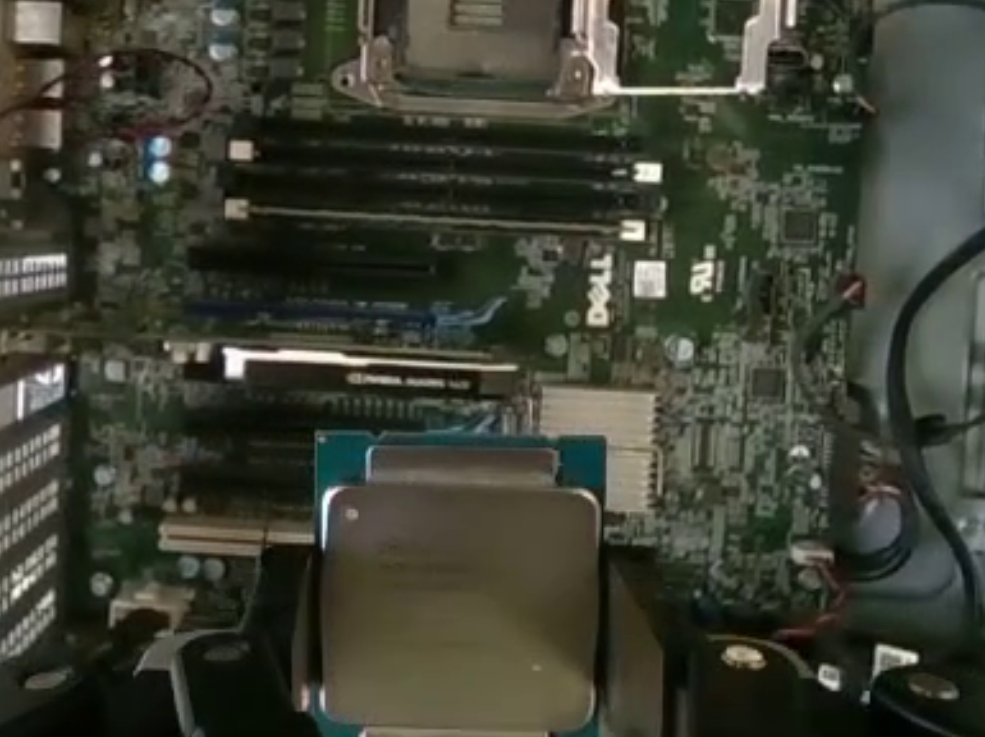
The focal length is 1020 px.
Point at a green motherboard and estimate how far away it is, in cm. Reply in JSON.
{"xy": [466, 134], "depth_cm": 36.7}
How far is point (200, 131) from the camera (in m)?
0.37
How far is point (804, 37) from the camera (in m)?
0.37
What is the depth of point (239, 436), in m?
0.38
